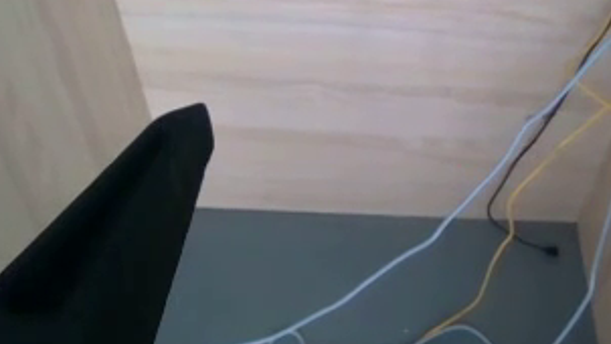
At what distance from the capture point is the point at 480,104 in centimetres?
99.9

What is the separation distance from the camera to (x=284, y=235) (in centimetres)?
119.8

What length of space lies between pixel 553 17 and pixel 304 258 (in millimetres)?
562

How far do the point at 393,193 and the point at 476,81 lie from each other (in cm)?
27.9

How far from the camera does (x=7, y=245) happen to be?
2.399 ft

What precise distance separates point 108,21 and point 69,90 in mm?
134

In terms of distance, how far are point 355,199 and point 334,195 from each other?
3.6cm

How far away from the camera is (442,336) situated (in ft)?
3.514

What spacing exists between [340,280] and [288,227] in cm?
13.5

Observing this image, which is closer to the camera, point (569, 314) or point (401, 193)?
point (569, 314)

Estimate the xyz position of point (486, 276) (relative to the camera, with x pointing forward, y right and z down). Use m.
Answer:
(1.122, 0.302, 0.176)

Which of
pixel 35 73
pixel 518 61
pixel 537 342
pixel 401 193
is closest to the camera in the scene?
pixel 35 73

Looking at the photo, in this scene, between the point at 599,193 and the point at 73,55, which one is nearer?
the point at 73,55

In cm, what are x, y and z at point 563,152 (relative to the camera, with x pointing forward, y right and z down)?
(105.2, 41.1, -2.8)

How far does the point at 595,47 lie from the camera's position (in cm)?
88.9

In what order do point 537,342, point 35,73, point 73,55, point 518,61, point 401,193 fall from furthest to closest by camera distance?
1. point 401,193
2. point 537,342
3. point 518,61
4. point 73,55
5. point 35,73

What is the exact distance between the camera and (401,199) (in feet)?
3.887

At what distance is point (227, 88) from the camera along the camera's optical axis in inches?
40.79

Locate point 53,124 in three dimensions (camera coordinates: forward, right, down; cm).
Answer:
(80.2, -26.2, -5.1)

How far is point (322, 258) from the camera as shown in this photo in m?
1.169

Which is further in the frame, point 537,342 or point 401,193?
point 401,193

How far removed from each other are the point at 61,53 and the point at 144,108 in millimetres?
265

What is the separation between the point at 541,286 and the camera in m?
1.103
